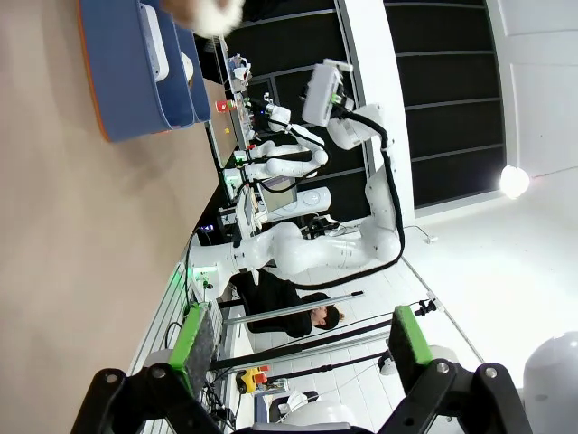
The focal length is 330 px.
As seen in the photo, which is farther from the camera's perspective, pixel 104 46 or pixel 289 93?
pixel 289 93

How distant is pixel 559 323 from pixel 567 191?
1701mm

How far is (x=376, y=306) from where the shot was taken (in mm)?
2858

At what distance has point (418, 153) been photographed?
368.3 cm

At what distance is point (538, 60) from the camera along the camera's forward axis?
249.0 cm

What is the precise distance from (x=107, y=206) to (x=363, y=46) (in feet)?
11.512

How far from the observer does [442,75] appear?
3.309 meters

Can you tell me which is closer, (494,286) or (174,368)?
(174,368)

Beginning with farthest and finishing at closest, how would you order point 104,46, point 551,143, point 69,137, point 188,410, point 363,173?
point 363,173 > point 551,143 > point 104,46 > point 69,137 > point 188,410

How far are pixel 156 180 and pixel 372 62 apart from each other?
3.340 meters

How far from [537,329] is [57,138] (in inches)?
113.08

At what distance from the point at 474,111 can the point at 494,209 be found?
4.072 ft

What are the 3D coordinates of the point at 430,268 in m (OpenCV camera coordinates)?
(1.398, 0.456, 3.007)

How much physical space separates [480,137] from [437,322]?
2581mm

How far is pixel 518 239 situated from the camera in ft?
9.393

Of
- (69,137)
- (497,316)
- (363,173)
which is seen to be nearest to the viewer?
(69,137)

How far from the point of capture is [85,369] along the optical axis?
24.8 cm

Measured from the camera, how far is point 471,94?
11.136 ft

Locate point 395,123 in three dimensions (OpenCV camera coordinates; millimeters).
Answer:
(1207, -1115, 3469)

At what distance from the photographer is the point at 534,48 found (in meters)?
2.480

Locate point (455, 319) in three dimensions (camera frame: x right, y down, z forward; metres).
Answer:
(1.359, 0.795, 2.347)

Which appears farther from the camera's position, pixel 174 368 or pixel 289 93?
pixel 289 93

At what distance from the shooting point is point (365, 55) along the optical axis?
3185 millimetres
